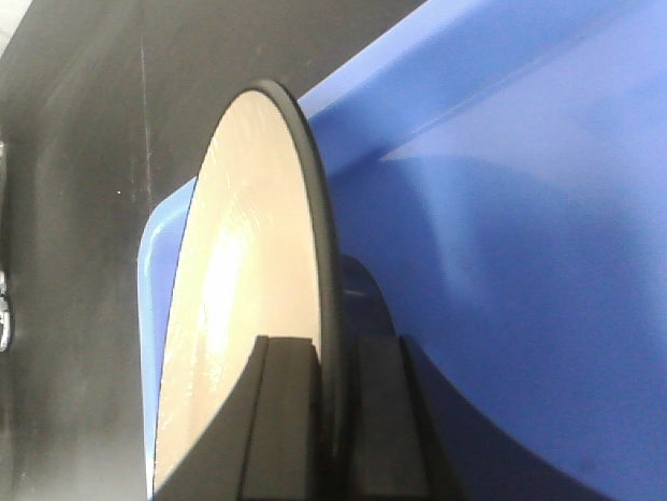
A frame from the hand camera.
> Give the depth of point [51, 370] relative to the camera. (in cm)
58.4
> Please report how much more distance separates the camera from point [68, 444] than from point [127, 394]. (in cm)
9.5
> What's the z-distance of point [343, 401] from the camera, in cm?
9.3
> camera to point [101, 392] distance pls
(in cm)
46.8
